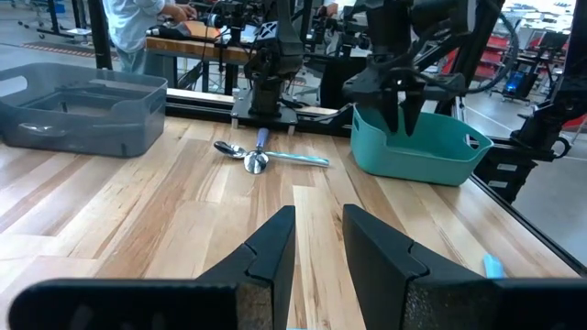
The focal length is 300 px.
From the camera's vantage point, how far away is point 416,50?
407 mm

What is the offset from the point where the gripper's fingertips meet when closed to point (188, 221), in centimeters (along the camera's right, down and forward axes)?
(-12.3, 3.8, 20.2)

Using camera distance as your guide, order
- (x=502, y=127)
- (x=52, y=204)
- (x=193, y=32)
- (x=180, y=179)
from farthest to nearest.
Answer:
(x=502, y=127) > (x=193, y=32) > (x=180, y=179) > (x=52, y=204)

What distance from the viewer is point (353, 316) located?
0.240m

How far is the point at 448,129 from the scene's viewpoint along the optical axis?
1.754 feet

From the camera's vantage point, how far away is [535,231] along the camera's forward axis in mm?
393

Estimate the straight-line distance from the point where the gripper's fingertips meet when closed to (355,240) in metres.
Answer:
0.022

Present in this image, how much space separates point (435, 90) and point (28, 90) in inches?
22.96

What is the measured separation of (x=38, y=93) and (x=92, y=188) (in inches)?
9.57

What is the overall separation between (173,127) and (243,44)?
1160 millimetres

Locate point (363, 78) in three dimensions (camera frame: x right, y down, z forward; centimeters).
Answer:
(10.0, -13.1, 43.6)

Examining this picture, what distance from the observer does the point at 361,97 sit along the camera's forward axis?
1.392ft

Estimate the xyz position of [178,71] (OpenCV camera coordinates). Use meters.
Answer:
(-0.662, -0.540, 1.672)

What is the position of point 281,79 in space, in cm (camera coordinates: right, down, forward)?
(-2.6, -16.2, 54.5)

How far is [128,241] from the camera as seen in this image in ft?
0.899

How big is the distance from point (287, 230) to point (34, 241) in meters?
0.291

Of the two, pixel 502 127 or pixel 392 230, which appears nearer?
pixel 392 230

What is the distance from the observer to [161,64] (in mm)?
1567

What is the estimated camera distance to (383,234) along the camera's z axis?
0.262ft

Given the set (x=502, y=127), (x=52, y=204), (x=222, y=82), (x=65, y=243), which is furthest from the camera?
(x=502, y=127)

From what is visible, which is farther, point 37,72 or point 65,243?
point 37,72

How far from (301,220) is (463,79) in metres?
0.297

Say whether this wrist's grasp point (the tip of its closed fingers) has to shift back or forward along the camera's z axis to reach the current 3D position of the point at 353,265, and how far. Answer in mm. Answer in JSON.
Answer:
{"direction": "back", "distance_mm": 17}

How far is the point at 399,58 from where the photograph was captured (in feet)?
1.344

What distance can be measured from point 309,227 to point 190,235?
4.96 inches

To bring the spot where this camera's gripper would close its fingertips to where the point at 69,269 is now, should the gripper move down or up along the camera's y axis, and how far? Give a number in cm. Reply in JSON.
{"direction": "down", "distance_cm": 6.4}
